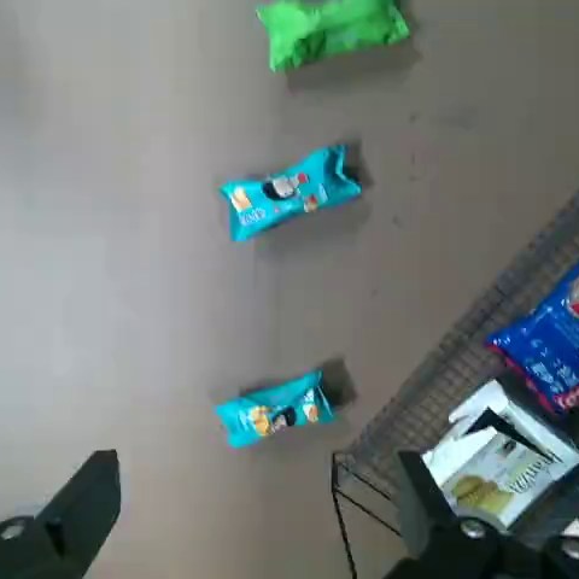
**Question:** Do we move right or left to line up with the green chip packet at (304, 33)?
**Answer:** right

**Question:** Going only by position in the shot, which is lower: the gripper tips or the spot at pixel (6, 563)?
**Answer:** the spot at pixel (6, 563)

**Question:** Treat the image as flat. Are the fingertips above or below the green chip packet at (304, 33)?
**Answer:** below

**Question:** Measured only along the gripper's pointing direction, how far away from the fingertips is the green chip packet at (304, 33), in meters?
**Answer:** 0.280

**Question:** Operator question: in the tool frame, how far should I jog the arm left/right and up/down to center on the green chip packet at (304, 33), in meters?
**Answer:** right 0.023; up 0.249

